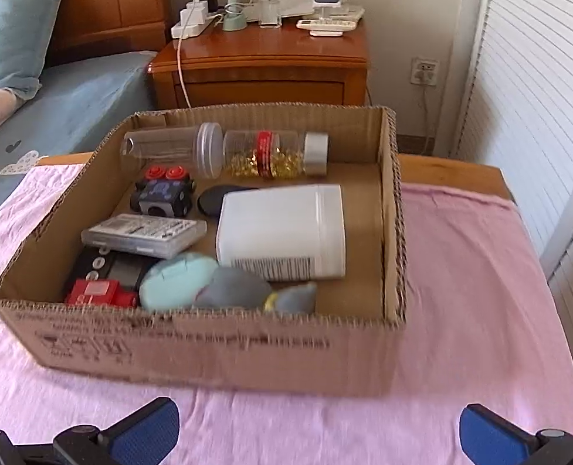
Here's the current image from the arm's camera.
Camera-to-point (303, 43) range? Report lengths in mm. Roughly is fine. 925 millimeters
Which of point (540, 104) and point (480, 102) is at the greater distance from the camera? point (480, 102)
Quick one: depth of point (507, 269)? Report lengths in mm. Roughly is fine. 324 millimeters
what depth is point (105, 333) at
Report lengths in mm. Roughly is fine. 228 millimeters
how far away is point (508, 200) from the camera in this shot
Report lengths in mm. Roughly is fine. 397 millimeters
